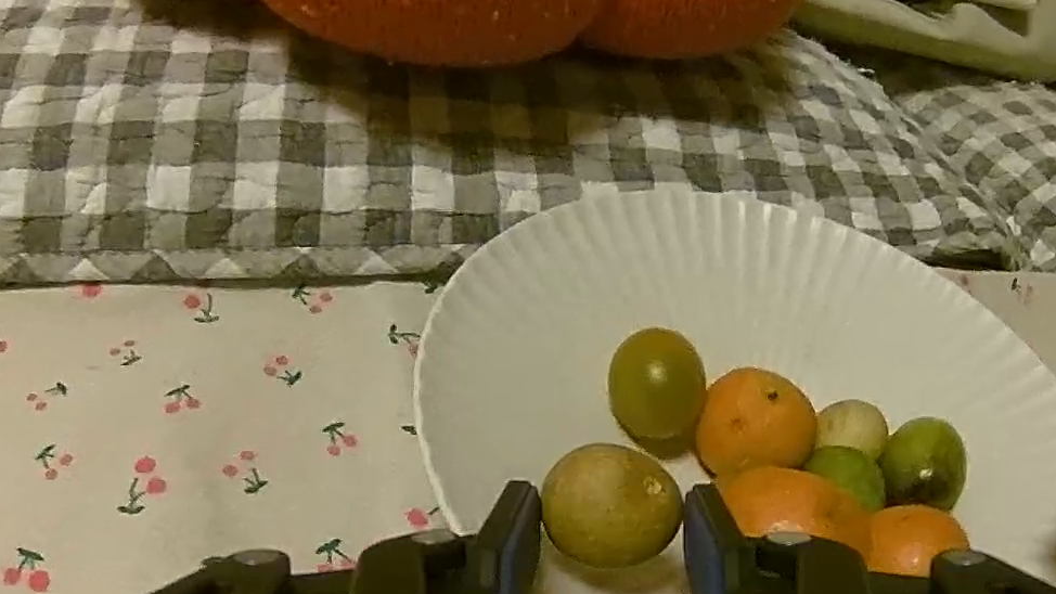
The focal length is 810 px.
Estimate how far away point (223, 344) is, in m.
0.23
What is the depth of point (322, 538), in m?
0.19
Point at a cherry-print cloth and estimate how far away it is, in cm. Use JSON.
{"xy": [82, 430], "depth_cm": 19.5}
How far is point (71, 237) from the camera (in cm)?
22.7
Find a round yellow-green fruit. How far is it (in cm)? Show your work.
Pixel: (610, 503)
Opposite edges: (610, 444), (610, 568)
Span in pixels = 568 - 444 = 124 px
Real span ≈ 2.4 cm
Depth = focal length * real span / span in pixels = 810 * 2.4 / 124 = 15.7 cm
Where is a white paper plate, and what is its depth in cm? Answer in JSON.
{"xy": [841, 279], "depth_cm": 29.0}
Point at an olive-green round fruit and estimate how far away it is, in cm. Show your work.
Pixel: (657, 384)
Opposite edges: (657, 327), (657, 441)
Span in pixels = 441 - 327 = 114 px
Real span ≈ 3.3 cm
Depth = focal length * real span / span in pixels = 810 * 3.3 / 114 = 23.4 cm
